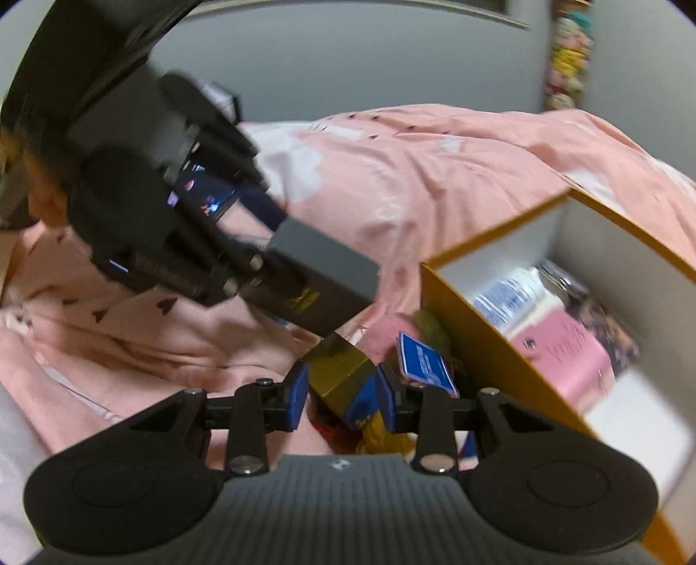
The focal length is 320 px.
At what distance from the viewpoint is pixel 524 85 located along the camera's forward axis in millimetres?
1529

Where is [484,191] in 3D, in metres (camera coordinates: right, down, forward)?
(0.161, -0.113, 0.335)

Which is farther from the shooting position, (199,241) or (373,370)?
(373,370)

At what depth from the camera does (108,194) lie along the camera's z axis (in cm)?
9.3

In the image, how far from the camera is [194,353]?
0.189 metres

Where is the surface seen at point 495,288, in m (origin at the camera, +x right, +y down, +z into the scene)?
(0.144, -0.003, 0.288)

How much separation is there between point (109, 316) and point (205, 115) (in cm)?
13.7

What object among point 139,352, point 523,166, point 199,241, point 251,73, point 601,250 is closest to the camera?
point 199,241

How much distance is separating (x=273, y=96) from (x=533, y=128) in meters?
1.068

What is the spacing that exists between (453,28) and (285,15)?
84.5 cm

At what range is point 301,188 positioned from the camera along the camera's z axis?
289mm

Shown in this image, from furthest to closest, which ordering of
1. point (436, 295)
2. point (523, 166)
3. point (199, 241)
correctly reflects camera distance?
point (523, 166)
point (436, 295)
point (199, 241)

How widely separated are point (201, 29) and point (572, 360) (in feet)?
4.707

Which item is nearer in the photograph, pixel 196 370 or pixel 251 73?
pixel 196 370

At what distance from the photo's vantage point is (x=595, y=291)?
29.6 cm

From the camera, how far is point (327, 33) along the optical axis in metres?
1.048

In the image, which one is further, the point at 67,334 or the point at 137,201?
the point at 67,334

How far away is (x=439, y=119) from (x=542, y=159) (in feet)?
0.716

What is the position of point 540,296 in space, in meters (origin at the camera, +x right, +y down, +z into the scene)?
(0.187, 0.004, 0.271)

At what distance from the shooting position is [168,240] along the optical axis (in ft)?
0.391

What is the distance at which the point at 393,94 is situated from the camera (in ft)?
4.455

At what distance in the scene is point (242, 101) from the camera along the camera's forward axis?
1148 millimetres

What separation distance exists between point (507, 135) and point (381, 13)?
1.067 m
